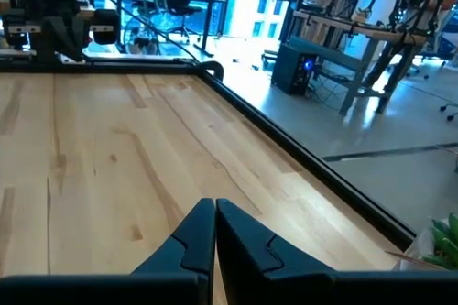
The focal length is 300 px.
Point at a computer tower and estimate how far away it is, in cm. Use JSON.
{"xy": [296, 62], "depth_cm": 331.9}
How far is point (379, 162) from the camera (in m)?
2.356
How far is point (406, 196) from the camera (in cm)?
199.0
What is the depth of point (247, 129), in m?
0.549
